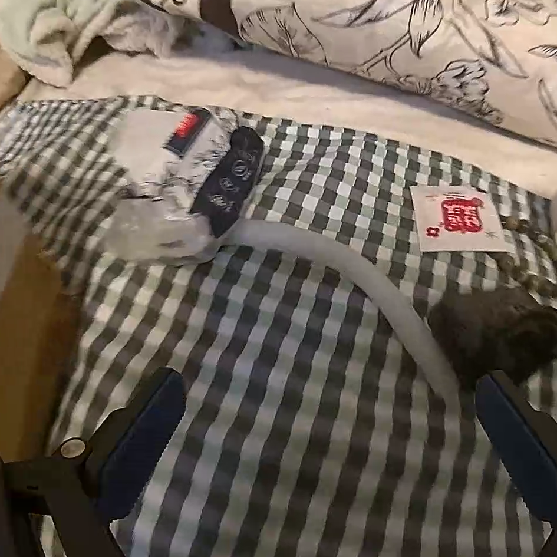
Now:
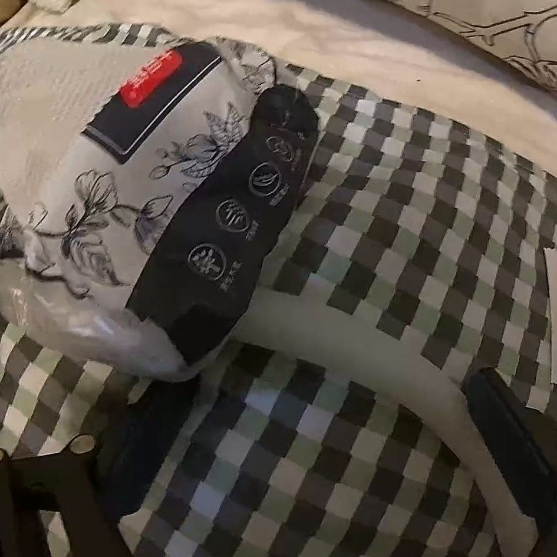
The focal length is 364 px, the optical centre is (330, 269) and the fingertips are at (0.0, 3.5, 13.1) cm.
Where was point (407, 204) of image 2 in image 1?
[316, 172]
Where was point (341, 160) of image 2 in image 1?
[280, 160]
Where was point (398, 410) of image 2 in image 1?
[325, 269]
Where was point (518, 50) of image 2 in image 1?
[385, 74]
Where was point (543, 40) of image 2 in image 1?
[396, 64]
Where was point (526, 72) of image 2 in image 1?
[397, 86]
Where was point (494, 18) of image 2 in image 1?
[364, 58]
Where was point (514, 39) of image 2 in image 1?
[380, 68]
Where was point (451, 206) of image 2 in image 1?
[341, 170]
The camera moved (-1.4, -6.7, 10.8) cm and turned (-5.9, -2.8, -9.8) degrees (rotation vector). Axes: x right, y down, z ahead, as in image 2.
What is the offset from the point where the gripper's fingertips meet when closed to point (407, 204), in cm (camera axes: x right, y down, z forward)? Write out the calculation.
Same point in image 1: (316, 172)
Lens distortion: small
Corrected for the turn = (316, 172) rotated by (5.9, 2.8, 9.8) degrees = (354, 131)
Shift in y = 131 − 204 = -73 px
Pixels from centre = 131 − 269 = -138 px
Depth = (focal length × move down − pixels from centre × move ahead) ÷ shift = (364 × (-6.7) − (-138) × 10.8) ÷ (-73) = (-2438.8 − (-1490.4)) ÷ (-73) = -948.4 ÷ (-73) = 13.0 cm
Right of the camera = (x − centre x) × depth ÷ focal length = (407 − 330) × 13.0 ÷ 364 = 2.8 cm
Down from the camera = (y − centre y) × depth ÷ focal length = (204 − 269) × 13.0 ÷ 364 = -2.3 cm
Offset = (right, down, depth) − fingertips = (2.8, -2.3, 13.0) − (0.0, 3.5, 13.1) = (2.8, -5.8, -0.1) cm
Would closing now pinch that exact spot? no
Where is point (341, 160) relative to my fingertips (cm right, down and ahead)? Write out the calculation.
Same point in image 1: (280, 160)
Lens distortion: too large to triangulate
Depth by eye ≈ 14.8 cm
Right of the camera ≈ 0.5 cm
Down from the camera ≈ -4.6 cm
Offset = (right, down, depth) − fingertips = (0.5, -4.6, 14.8) − (0.0, 3.5, 13.1) = (0.5, -8.1, 1.7) cm
Would closing now pinch that exact spot? no
